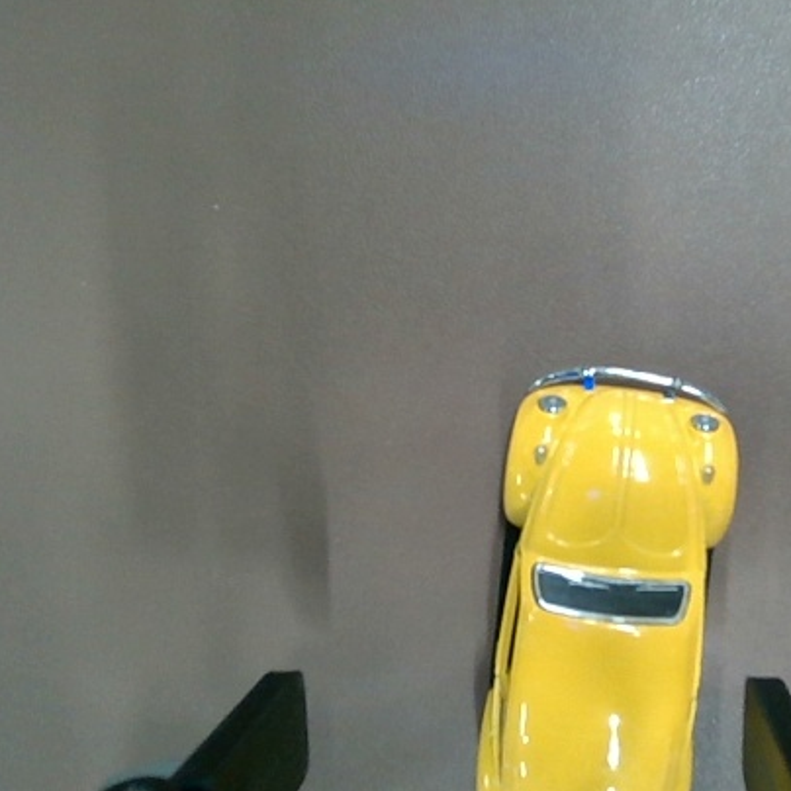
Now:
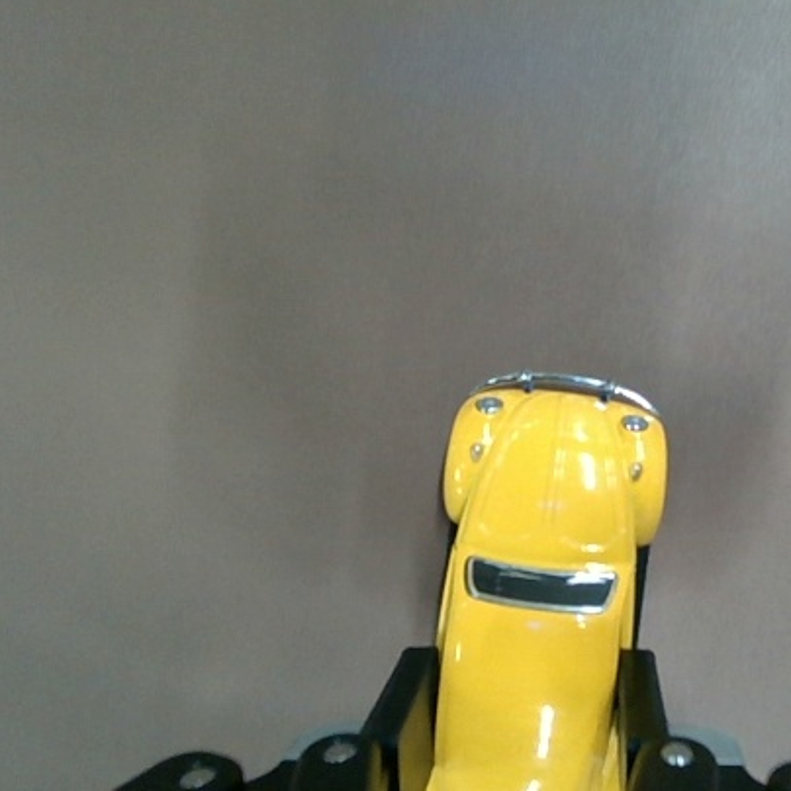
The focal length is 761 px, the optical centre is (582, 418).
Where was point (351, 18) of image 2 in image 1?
[273, 569]
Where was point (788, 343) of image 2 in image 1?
out of view
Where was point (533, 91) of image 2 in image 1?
[458, 612]
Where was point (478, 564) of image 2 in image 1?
moved
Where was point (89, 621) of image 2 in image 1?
out of view
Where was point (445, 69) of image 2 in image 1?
[370, 604]
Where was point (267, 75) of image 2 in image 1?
[203, 633]
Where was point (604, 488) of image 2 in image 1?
moved
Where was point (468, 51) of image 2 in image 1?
[390, 584]
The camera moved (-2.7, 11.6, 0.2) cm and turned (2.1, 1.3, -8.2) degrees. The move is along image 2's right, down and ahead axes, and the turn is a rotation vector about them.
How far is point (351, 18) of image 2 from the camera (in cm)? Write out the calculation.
Same point in image 1: (273, 569)
Lens distortion: small
Without the rotation = (273, 569) rotated by (-2.1, -1.3, 8.2) degrees = (230, 552)
Parallax in y = 552 − 18 = 534 px
Pixels from centre = 552 − 418 = 134 px
Depth = (focal length × move down − pixels from centre × move ahead) / parallax = (761 × 11.6 − 134 × 0.2) / 534 = (8827.6 − 26.8) / 534 = 8800.8 / 534 = 16.5 cm
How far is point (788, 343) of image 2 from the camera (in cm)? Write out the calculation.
Same point in image 1: out of view, so can't triangulate
Depth ≈ 16.9 cm
